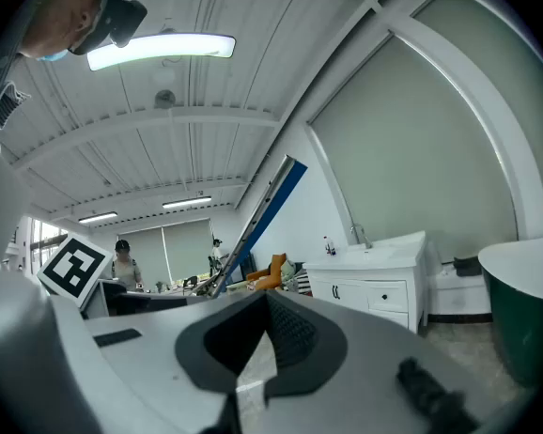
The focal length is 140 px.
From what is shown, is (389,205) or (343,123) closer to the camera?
(389,205)

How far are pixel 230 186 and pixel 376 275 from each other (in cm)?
337.9

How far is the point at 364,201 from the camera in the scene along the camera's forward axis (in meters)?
1.410

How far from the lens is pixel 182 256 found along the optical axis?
4.090 m

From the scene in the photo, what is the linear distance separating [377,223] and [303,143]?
1.373 m

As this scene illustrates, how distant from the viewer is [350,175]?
1512mm

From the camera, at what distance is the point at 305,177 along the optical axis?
1.927 meters

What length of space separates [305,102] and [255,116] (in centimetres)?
72.2

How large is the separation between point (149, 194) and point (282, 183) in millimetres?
3735

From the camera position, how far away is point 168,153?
2.005 m

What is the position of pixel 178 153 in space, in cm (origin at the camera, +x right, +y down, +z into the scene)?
(-161.0, -112.4, 210.5)

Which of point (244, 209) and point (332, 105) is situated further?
point (244, 209)

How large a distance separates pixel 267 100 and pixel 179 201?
280.5 cm

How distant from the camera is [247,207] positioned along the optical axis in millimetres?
4398

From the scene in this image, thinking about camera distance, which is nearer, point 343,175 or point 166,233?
point 343,175

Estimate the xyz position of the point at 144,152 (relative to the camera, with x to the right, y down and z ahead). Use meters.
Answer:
(-2.057, -1.066, 1.720)

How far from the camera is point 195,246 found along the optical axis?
170.62 inches

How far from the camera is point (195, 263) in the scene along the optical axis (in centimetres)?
419.6

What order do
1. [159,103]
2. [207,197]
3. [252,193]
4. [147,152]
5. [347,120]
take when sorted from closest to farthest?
[159,103] < [347,120] < [147,152] < [207,197] < [252,193]

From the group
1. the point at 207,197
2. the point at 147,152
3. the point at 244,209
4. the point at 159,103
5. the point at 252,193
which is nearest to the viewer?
the point at 159,103

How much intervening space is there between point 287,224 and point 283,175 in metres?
2.437

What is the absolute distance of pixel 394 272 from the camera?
67.4 cm

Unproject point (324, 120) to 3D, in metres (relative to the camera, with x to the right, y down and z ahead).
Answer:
(0.718, -1.290, 1.650)
